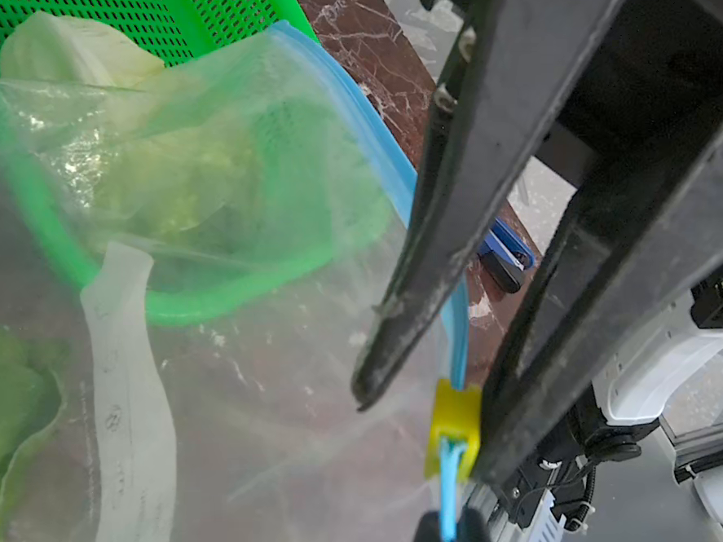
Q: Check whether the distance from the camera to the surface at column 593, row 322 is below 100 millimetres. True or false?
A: True
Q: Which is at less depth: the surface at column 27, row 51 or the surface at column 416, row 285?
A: The surface at column 416, row 285
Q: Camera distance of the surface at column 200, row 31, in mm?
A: Approx. 535 millimetres
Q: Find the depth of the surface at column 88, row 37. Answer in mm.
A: Approx. 364 millimetres
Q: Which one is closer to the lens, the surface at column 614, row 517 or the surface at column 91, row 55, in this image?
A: The surface at column 91, row 55
